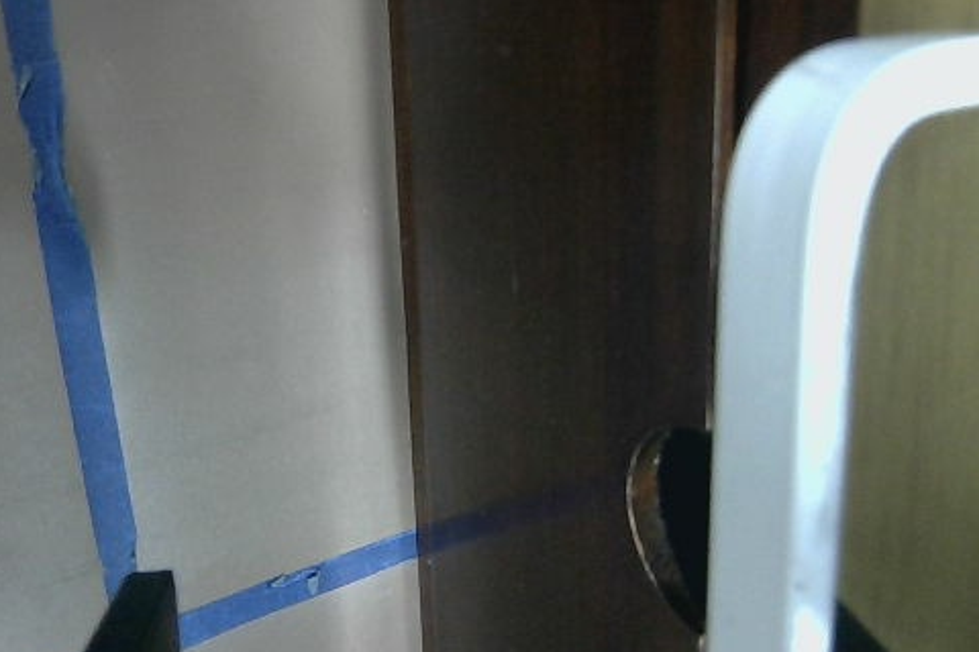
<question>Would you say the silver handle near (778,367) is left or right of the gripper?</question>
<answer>right</answer>
